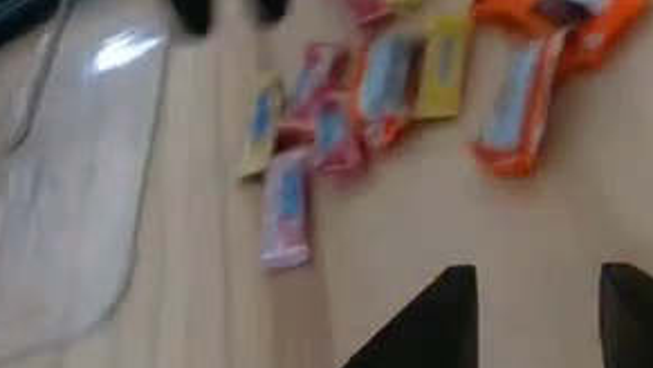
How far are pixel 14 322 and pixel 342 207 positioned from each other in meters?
0.194

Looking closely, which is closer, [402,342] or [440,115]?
[402,342]

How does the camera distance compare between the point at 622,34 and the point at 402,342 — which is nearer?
the point at 402,342

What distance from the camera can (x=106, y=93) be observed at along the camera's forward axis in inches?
19.66

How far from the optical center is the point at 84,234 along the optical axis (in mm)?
427

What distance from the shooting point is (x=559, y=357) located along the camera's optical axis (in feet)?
0.814

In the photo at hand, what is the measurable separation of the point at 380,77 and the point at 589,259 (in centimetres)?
13.5

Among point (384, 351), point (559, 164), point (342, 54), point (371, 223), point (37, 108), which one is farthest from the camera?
point (37, 108)

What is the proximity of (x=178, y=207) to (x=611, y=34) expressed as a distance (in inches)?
9.30

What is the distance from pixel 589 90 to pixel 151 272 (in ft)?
0.758

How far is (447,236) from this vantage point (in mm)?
301

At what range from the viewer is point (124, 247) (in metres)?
0.404

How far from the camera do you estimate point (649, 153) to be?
271 mm

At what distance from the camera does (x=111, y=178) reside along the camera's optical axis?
1.458 ft

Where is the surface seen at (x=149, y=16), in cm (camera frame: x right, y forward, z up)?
(-11.8, 52.6, 11.5)

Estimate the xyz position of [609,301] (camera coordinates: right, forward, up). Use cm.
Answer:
(3.8, 9.4, -1.6)

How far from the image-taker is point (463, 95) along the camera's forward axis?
0.337 meters

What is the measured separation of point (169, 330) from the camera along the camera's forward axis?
35.5 cm

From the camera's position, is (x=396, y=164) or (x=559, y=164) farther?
(x=396, y=164)

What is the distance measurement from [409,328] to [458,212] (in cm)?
22.7

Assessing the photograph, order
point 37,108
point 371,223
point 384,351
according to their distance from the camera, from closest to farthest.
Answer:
point 384,351
point 371,223
point 37,108

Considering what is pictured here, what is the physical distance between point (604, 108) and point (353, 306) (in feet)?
0.443

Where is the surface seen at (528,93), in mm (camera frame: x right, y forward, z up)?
(84, 294, 38)
